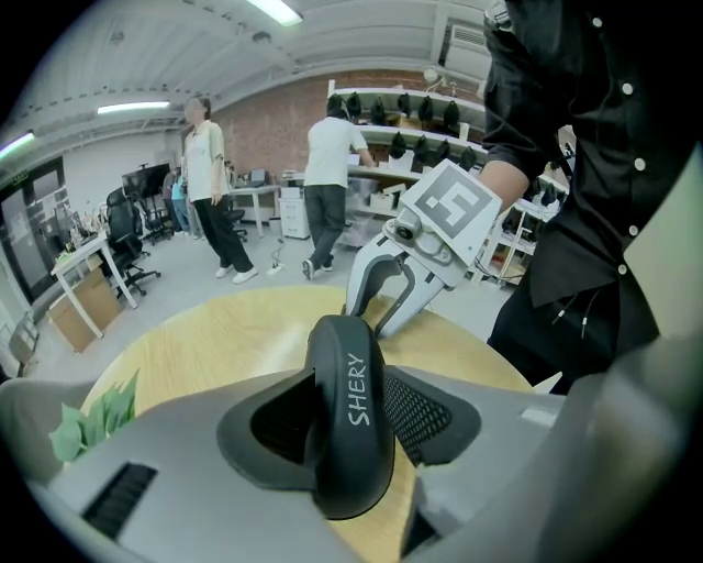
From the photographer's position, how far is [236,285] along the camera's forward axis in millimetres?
1466

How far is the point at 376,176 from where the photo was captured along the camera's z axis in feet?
6.14

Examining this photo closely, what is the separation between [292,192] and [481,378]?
266.6 cm

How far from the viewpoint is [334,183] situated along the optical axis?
4.158 feet

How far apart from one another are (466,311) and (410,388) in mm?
1629

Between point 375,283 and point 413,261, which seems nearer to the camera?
point 413,261

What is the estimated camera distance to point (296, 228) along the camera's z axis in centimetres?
238.3

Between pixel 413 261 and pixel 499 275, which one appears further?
pixel 499 275

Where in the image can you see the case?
(349, 441)

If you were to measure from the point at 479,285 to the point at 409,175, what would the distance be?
4.813 feet

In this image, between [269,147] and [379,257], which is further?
[269,147]

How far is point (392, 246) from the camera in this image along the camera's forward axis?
178mm

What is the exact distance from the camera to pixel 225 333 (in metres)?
0.18

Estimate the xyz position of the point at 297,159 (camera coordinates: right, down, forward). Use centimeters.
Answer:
(-89.5, -211.7, 235.8)

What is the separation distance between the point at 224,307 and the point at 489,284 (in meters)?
2.41

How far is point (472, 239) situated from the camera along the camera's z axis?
117 millimetres

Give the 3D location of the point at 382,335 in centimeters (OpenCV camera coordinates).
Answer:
(3.7, 5.7, 17.9)

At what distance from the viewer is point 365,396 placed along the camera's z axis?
0.10m
